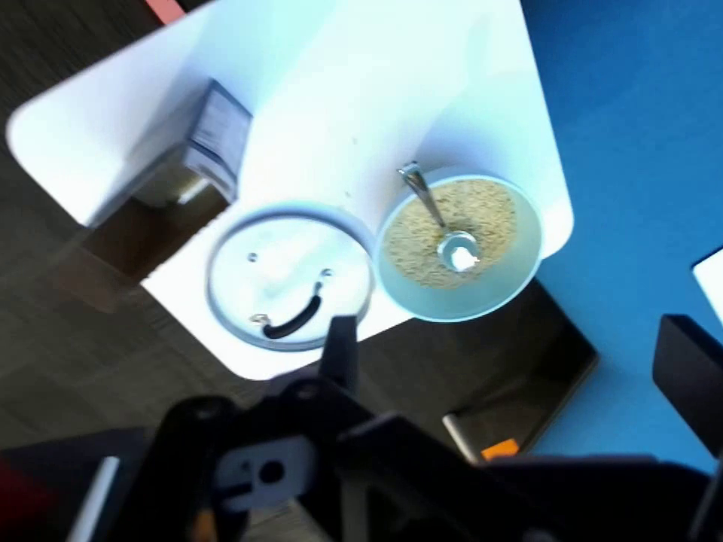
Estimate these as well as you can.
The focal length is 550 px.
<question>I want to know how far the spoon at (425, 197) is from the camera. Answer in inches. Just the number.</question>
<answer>17.4</answer>
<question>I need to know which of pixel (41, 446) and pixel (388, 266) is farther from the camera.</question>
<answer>pixel (41, 446)</answer>
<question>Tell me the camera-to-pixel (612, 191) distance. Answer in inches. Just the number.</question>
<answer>28.5</answer>
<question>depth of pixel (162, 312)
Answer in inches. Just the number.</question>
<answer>53.4</answer>
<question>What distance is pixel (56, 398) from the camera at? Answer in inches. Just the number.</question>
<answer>58.6</answer>
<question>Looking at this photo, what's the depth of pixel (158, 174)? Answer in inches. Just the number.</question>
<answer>13.9</answer>
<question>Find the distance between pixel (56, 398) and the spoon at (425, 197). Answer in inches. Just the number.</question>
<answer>54.9</answer>
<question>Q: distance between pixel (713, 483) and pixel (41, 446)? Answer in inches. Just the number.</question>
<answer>72.1</answer>
